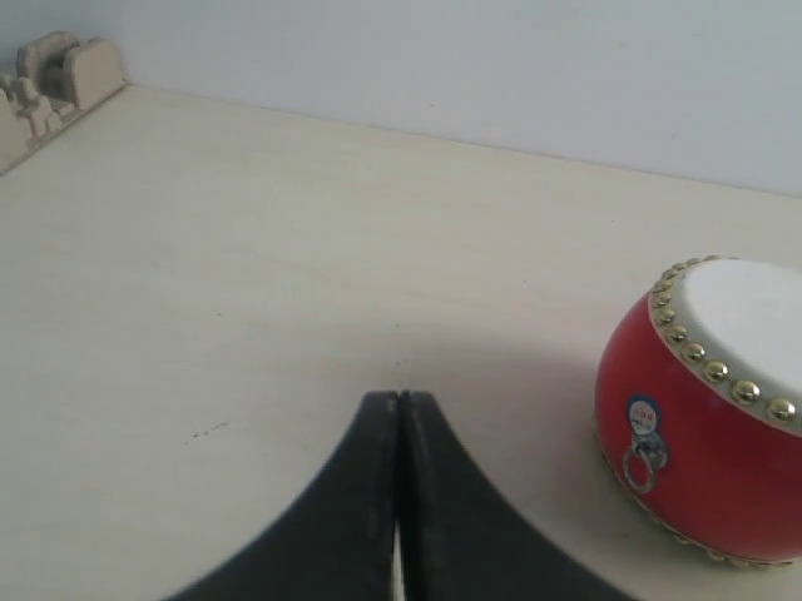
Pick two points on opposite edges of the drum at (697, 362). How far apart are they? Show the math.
Actual size ≈ 13.7 cm
Endpoints: (697, 258), (697, 545)
Size in pixels = 545 - 258 = 287 px
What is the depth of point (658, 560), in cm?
29.7
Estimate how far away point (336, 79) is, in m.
0.651
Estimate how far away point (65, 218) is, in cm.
46.5
